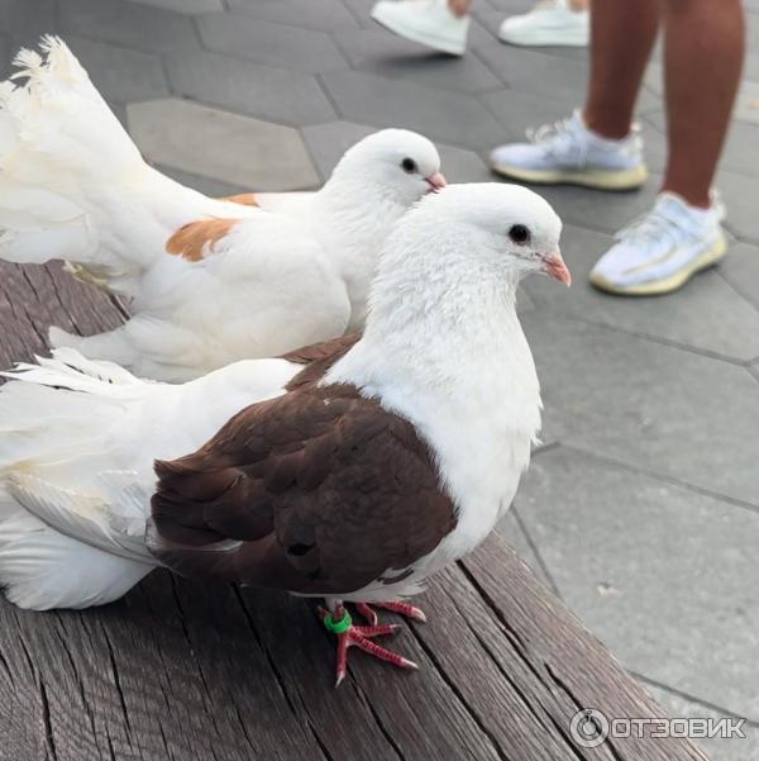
Q: More than 7 centimetres wide: is that true of the white sneaker at pixel (573, 157)? Reply YES or NO.
A: YES.
Q: In this picture, how far from the camera is the white sneaker at pixel (573, 157)? Use centimeters. No need to be exact. Say it as you would aloud.
A: Two hundred sixteen centimetres.
